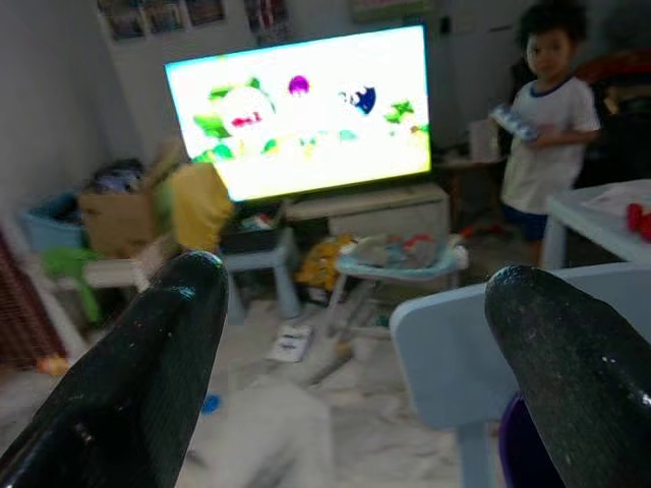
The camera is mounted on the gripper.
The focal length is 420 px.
[INFO] the spot at (500, 331) vs the spot at (490, 417) nearer camera: The spot at (500, 331).
[INFO] the spot at (186, 295) camera depth: 0.078 metres.
[INFO] the spot at (332, 446) camera depth: 1.076 metres.
[INFO] the spot at (431, 347) depth from viewpoint: 0.545 metres.
[INFO] 3D distance between the spot at (500, 331) and the spot at (145, 341): 0.078 metres.
[INFO] distance camera to the spot at (476, 408): 0.570 metres.
